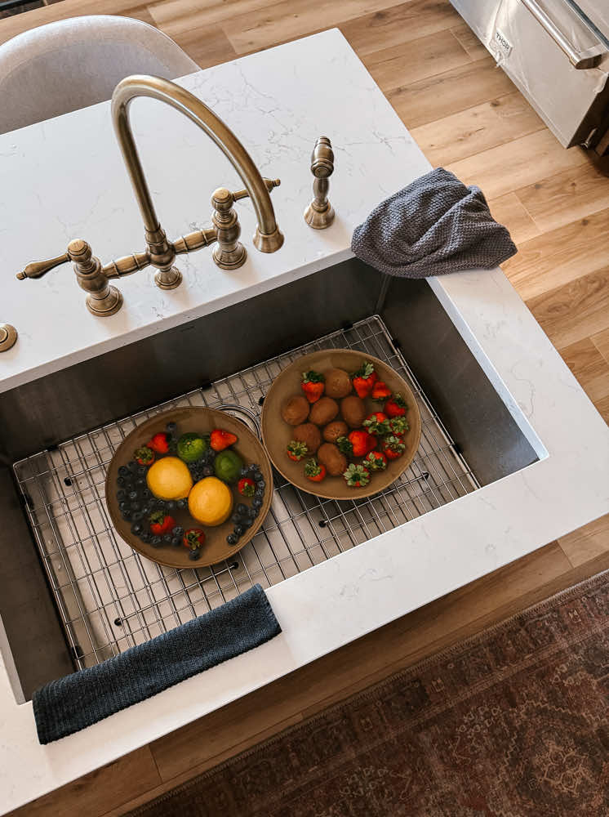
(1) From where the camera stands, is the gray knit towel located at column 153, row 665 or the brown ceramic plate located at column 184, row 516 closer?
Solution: the gray knit towel
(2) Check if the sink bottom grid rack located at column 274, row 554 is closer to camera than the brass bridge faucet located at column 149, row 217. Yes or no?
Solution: no
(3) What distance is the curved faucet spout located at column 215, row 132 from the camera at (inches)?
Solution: 43.3 in
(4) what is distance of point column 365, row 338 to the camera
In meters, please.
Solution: 1.666 m
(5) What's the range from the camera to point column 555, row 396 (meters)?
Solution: 1.408 m
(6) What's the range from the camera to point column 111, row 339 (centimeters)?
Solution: 141.2 cm
